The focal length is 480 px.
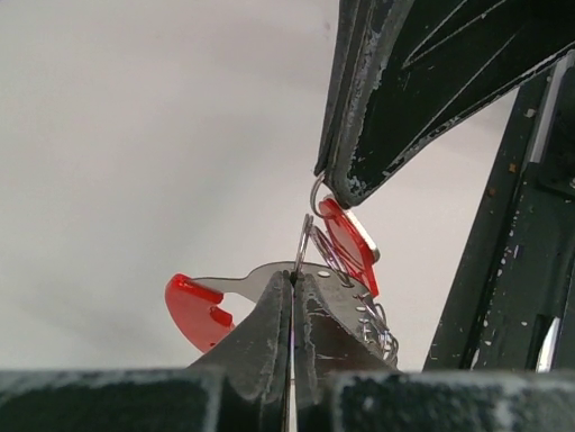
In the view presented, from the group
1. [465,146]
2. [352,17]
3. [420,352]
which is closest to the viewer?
[352,17]

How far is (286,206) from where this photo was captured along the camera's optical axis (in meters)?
0.484

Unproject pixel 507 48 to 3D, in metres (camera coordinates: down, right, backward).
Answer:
(-0.045, 0.059, -0.128)

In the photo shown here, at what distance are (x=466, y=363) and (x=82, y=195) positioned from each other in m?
0.400

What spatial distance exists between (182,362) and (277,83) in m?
0.344

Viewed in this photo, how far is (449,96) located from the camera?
4.99 inches

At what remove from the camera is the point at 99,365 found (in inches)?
15.72

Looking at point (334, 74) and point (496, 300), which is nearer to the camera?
point (334, 74)

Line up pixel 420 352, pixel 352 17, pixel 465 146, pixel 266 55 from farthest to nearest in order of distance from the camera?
pixel 266 55 > pixel 465 146 > pixel 420 352 > pixel 352 17

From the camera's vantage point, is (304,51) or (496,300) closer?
(496,300)

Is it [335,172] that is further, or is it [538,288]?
[538,288]

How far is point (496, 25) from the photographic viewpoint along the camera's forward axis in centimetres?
12.3

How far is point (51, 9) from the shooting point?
678mm

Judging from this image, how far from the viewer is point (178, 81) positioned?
59.2 centimetres

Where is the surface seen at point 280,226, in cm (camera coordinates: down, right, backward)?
(1.0, -0.7, -47.1)

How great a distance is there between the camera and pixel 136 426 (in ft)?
0.104

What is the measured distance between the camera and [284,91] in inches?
22.73

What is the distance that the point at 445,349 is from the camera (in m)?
0.404

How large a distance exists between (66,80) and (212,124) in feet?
0.661

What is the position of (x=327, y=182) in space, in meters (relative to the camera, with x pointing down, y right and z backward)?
(-0.009, 0.011, -0.130)

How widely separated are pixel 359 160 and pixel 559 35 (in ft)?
0.208

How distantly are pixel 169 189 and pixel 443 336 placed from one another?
11.84 inches

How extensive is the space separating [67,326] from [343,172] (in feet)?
1.228
